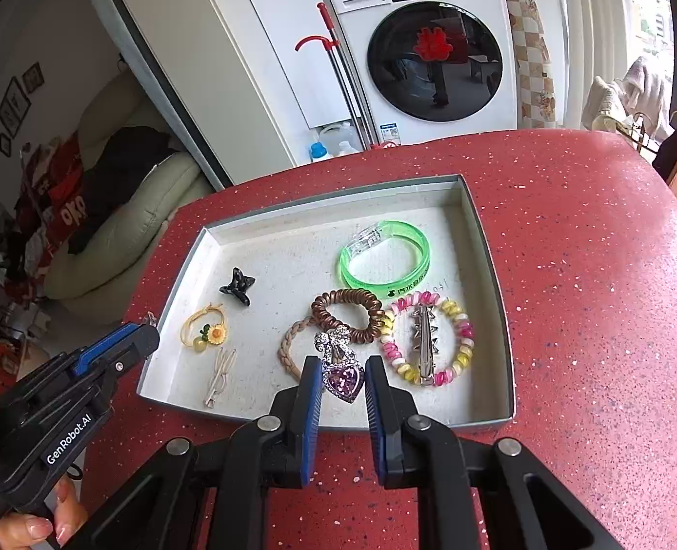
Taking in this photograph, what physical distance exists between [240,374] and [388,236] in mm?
176

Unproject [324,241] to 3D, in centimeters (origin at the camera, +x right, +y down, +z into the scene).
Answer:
(-1.4, -3.3, 29.7)

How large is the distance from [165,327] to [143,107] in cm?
134.8

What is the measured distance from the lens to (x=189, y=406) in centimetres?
22.8

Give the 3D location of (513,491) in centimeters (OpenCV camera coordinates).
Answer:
(3.9, 4.8, 4.6)

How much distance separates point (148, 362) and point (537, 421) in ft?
1.04

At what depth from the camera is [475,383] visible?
0.555 ft

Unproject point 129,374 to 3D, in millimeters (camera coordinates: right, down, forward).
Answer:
(-254, 116, 285)

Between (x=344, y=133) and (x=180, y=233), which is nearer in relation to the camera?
(x=180, y=233)

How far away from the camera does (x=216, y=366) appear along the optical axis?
0.798 feet

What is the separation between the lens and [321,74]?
968 mm

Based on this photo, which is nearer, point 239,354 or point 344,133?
point 239,354

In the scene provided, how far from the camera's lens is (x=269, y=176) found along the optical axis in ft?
1.41

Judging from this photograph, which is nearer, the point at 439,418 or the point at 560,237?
the point at 439,418

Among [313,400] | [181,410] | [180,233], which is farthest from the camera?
[180,233]

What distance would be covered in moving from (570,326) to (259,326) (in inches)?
10.02

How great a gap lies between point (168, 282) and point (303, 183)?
22.8 cm

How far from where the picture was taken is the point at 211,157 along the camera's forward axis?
38.25 inches

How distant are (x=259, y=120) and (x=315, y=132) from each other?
411 millimetres

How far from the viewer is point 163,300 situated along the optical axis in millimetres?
345

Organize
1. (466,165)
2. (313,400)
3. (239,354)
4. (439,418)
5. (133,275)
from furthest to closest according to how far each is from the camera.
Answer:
(133,275) → (466,165) → (239,354) → (439,418) → (313,400)

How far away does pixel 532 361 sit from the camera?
167mm

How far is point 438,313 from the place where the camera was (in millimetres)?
209
